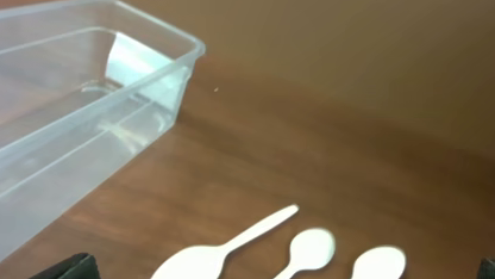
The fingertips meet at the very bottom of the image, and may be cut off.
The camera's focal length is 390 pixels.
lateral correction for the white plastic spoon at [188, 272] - Left.
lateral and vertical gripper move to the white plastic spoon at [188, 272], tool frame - 7.5 centimetres left; 14.5 centimetres down.
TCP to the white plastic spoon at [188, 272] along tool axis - 14.9 centimetres.
